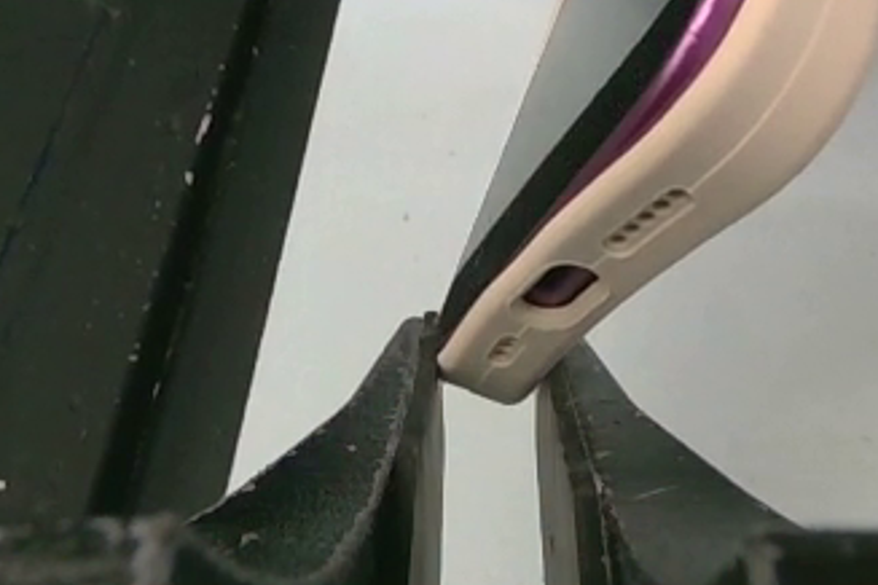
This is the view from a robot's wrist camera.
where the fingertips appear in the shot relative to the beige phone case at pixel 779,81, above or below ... below
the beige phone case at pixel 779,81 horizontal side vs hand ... right
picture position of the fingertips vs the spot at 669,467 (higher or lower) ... higher
